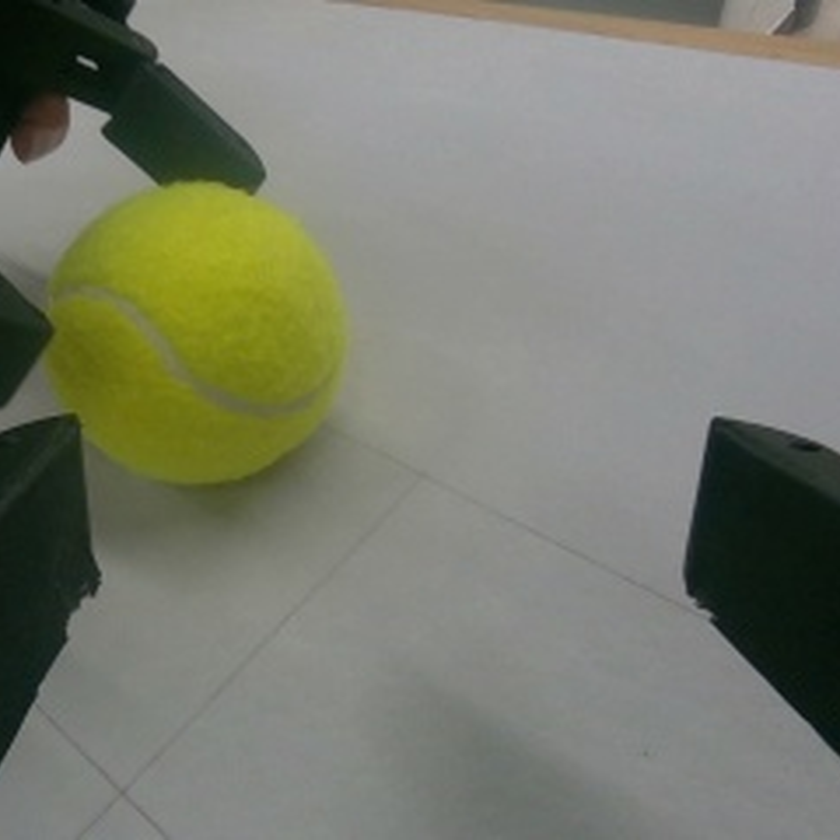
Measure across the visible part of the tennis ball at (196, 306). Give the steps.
Physical span ≈ 6.2 cm
Opposite edges: (196, 183), (196, 481)
Span in pixels = 481 - 183 = 298 px
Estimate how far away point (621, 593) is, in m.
0.153
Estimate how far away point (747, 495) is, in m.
0.080
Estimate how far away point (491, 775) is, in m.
0.129
